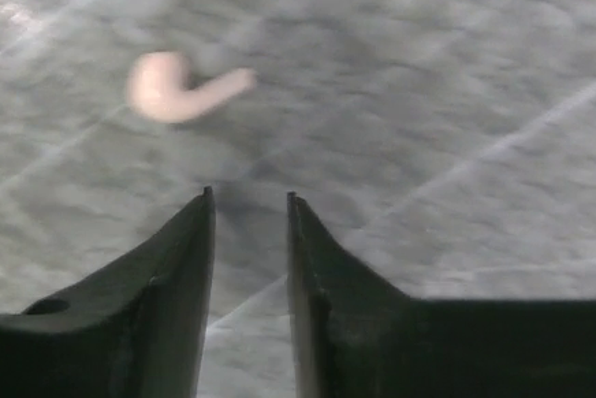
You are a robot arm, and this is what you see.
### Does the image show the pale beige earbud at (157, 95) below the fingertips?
No.

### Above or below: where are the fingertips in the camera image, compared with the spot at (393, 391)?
Above.

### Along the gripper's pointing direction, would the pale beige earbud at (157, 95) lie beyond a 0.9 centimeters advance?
Yes.

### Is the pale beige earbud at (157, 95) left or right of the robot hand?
left

